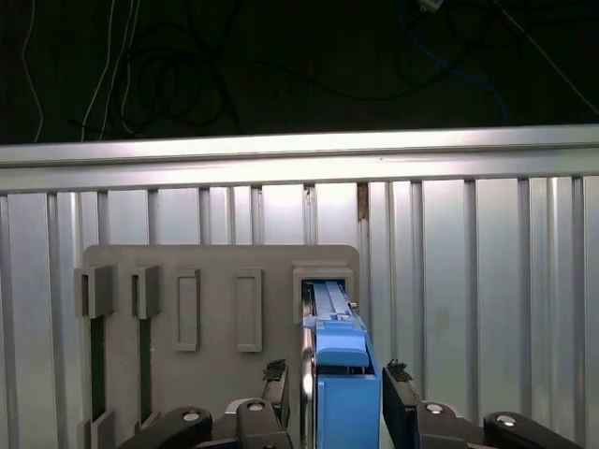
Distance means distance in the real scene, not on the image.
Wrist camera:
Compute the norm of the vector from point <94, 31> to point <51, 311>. 45.5in
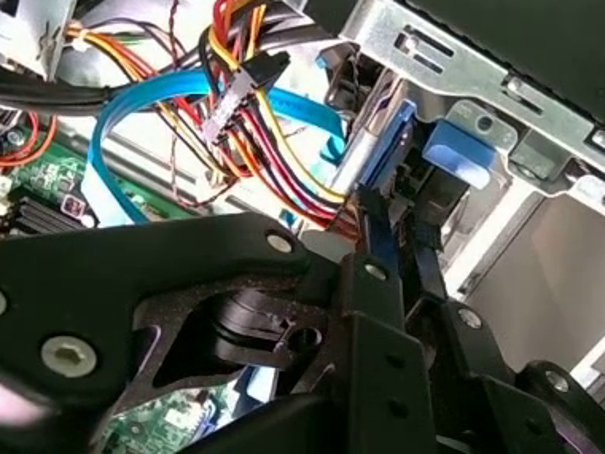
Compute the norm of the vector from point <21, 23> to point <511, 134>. 8.1in
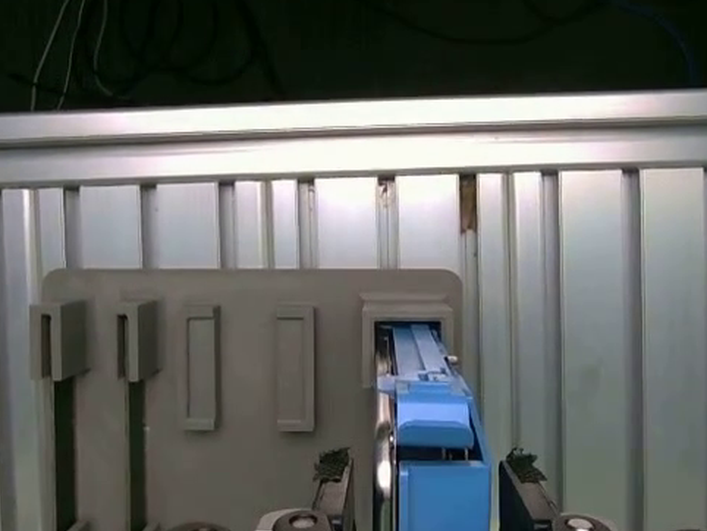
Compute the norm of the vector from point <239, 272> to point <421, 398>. 6.2in
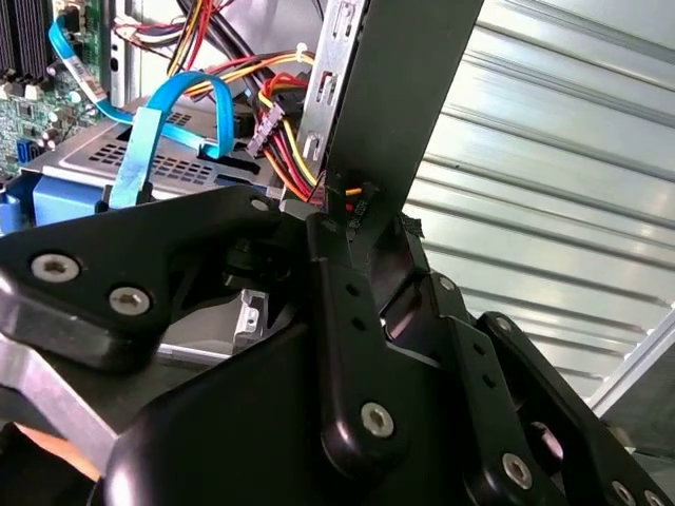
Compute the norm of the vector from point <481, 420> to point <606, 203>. 14.7in
